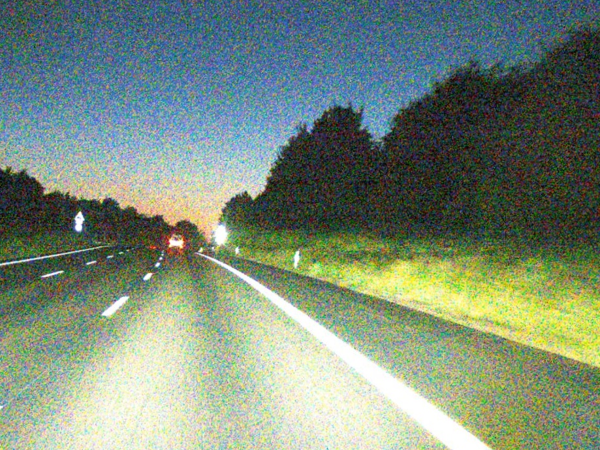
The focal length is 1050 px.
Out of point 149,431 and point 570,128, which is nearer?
point 149,431

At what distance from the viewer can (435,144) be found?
46577mm

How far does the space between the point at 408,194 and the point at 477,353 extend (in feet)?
103

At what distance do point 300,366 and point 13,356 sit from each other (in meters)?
3.65

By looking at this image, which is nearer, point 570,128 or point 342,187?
point 570,128

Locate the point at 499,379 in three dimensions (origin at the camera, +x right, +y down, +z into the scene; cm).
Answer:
(223, 165, 1200)

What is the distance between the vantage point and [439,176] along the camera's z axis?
45294mm

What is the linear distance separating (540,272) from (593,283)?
413 centimetres

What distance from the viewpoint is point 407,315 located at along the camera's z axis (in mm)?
21698

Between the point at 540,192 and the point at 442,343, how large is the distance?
11.1 m

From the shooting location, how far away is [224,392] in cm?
1047

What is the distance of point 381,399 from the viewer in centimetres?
1020

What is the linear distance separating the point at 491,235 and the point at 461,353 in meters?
16.0

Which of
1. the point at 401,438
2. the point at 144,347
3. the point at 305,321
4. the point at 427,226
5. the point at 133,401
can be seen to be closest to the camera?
the point at 401,438

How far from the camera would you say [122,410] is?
9.37 metres

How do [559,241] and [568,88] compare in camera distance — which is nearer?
[559,241]

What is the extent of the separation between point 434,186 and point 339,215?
3465 cm

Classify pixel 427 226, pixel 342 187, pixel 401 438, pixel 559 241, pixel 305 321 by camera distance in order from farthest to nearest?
pixel 342 187
pixel 427 226
pixel 559 241
pixel 305 321
pixel 401 438

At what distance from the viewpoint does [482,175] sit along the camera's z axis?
1182 inches

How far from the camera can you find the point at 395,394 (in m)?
10.6

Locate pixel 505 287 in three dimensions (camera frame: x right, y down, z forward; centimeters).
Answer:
(412, 119, 2152)

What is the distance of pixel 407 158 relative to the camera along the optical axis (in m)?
46.7

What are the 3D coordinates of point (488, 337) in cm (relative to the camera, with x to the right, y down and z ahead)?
(301, 171, 1711)
